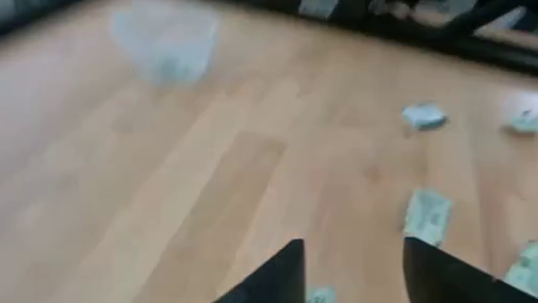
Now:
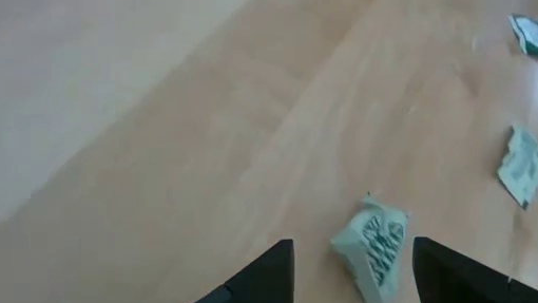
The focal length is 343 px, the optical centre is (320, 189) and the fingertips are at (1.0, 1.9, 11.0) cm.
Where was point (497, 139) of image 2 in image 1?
[401, 206]
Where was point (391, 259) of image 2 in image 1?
out of view
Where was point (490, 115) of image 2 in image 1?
[393, 190]
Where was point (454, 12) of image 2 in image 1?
[353, 130]
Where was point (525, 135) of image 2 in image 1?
[422, 195]
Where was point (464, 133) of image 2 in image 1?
[371, 212]
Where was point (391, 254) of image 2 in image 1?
out of view
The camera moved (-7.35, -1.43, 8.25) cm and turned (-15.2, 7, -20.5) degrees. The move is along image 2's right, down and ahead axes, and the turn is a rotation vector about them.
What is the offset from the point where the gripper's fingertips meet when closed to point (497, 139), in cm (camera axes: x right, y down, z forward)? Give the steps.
Same point in image 1: (401, 206)
Lens distortion: small
Corrected for the turn = (401, 206) rotated by (15.2, -7, 20.5) degrees = (364, 136)
Shift in x = 364 − 497 = -133 px
Pixels from centre = 364 − 320 = 44 px
Depth = (focal length × move right − pixels from centre × move ahead) ÷ shift = (343 × (-7.35) − 44 × 8.25) ÷ (-133) = (-2521.05 − 363) ÷ (-133) = -2884.05 ÷ (-133) = 21.7 cm
Right of the camera = (x − centre x) × depth ÷ focal length = (497 − 320) × 21.7 ÷ 343 = 11.2 cm
Down from the camera = (y − centre y) × depth ÷ focal length = (139 − 189) × 21.7 ÷ 343 = -3.2 cm
Offset = (right, down, depth) − fingertips = (11.2, -3.2, 21.7) − (1.0, 1.9, 11.0) = (10.2, -5.1, 10.7) cm
Would closing now pinch that exact spot? no
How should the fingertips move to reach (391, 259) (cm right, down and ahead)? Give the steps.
Same point in image 1: out of view, so can't triangulate
Estimated depth ≈ 13.6 cm
Right of the camera = (x − centre x) × depth ÷ focal length = (391 − 320) × 13.6 ÷ 343 = 2.8 cm
Down from the camera = (y − centre y) × depth ÷ focal length = (259 − 189) × 13.6 ÷ 343 = 2.8 cm
Offset = (right, down, depth) − fingertips = (2.8, 2.8, 13.6) − (1.0, 1.9, 11.0) = (1.8, 0.9, 2.6) cm
Would closing now pinch that exact spot? no
